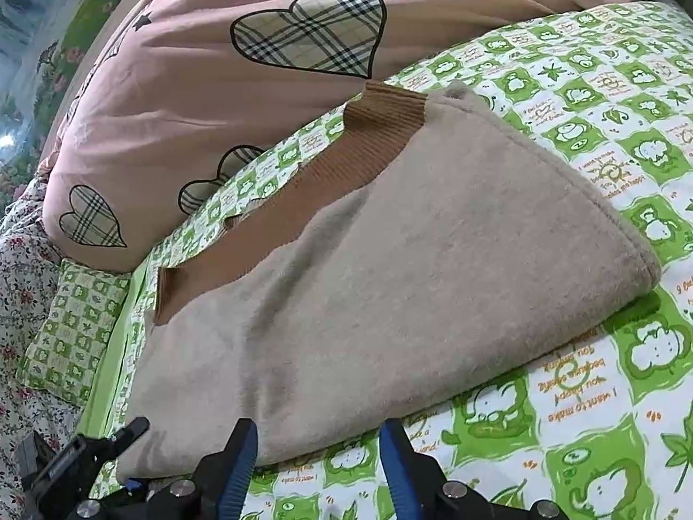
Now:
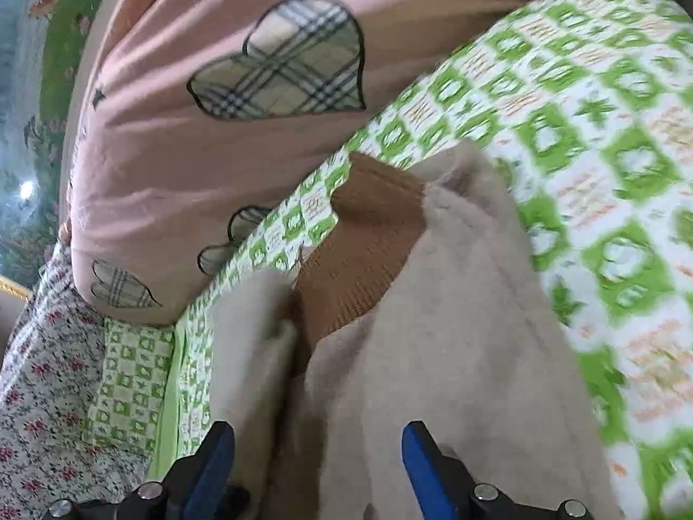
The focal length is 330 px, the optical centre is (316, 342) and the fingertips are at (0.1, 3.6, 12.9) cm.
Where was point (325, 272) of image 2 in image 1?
[323, 169]
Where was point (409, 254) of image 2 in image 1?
[407, 143]
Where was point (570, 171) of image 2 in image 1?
[532, 101]
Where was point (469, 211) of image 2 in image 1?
[464, 104]
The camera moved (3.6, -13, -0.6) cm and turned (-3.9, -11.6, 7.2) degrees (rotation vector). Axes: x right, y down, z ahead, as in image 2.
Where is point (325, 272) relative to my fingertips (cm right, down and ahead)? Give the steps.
In image 1: (323, 169)
Lens distortion: too large to triangulate
Estimated depth ≈ 25.9 cm
Right of the camera = (x - centre x) * depth / focal length = (325 - 316) * 25.9 / 330 = 0.7 cm
Down from the camera = (y - centre y) * depth / focal length = (272 - 342) * 25.9 / 330 = -5.5 cm
Offset = (right, down, depth) - fingertips = (0.7, -5.5, 25.9) - (0.1, 3.6, 12.9) = (0.6, -9.1, 13.0) cm
Between the fingers? no
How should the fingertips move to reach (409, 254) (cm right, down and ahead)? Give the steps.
In image 1: (407, 143)
Lens distortion: too large to triangulate
Estimated depth ≈ 19.2 cm
Right of the camera ≈ 5.7 cm
Down from the camera ≈ -5.5 cm
Offset = (right, down, depth) - fingertips = (5.7, -5.5, 19.2) - (0.1, 3.6, 12.9) = (5.6, -9.1, 6.3) cm
Between the fingers? no
